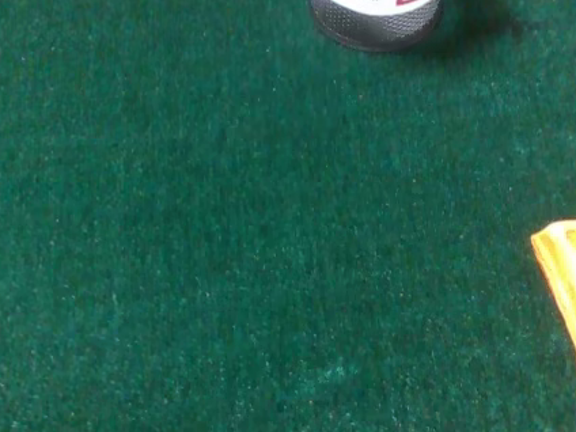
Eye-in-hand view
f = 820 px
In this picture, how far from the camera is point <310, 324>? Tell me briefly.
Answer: 0.404 metres.
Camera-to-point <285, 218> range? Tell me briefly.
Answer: Close to 0.435 metres.
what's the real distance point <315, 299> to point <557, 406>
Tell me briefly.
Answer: Roughly 0.122 metres in a straight line.
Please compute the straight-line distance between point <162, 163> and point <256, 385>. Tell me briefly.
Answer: About 0.136 metres, straight-line.
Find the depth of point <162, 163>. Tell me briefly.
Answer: Estimated at 0.451 metres.
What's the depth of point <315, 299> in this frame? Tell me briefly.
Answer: The depth is 0.411 metres.
